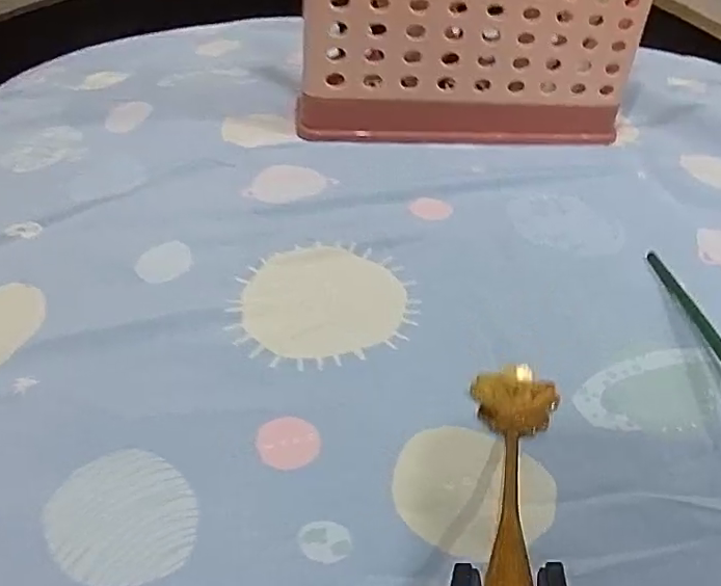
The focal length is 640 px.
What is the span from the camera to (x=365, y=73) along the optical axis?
12.43 inches

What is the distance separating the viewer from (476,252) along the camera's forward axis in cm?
26.0

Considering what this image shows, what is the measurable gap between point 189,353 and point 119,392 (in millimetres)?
28

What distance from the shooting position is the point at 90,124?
0.36 metres

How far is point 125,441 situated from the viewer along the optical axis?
189mm

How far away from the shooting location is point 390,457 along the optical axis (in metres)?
0.18

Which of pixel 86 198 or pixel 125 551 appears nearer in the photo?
pixel 125 551

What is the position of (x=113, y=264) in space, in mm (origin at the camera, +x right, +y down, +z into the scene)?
(-104, -15, 255)

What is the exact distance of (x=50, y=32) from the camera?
548 millimetres

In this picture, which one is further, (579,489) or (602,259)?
(602,259)

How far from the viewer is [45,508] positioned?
0.17 metres

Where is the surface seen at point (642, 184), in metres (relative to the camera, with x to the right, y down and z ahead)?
(0.146, -0.062, 0.315)

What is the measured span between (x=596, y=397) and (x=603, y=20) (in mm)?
216

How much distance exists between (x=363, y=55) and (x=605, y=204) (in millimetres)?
142

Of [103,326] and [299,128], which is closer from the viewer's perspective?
[103,326]

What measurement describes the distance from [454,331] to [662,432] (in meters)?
0.08

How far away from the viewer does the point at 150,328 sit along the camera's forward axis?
0.740ft

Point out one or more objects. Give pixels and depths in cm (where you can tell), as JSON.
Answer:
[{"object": "pink utensil basket", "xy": [471, 15], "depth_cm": 29.6}, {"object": "gold spoon", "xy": [512, 487]}]
